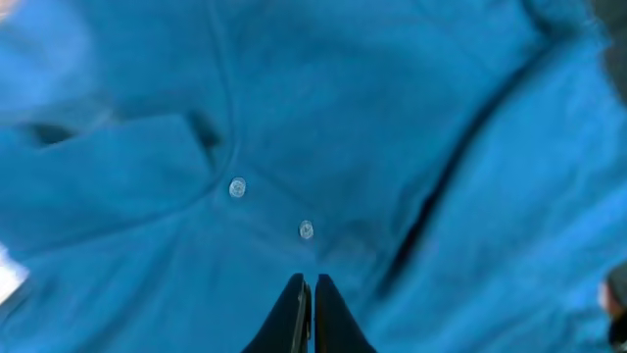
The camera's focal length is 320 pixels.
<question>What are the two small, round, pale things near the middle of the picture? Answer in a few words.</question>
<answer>Buttons or snaps</answer>
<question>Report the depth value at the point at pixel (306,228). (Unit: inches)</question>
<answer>9.3 inches</answer>
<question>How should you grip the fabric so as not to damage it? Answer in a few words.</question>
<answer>Pinch a fold gently, without yanking.</answer>
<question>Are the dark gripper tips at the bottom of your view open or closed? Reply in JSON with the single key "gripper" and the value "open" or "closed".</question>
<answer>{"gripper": "closed"}</answer>
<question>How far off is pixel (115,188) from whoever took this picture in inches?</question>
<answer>7.1 inches</answer>
